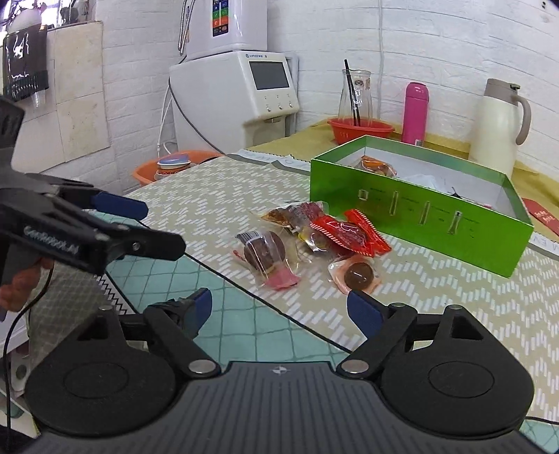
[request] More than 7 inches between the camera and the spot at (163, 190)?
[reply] yes
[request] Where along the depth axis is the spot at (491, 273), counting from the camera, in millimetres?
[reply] 218
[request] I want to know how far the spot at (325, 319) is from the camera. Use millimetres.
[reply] 193
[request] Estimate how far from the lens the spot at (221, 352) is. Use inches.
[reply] 6.6
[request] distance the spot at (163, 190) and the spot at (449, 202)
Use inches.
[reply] 16.8
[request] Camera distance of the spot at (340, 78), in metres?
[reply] 0.715
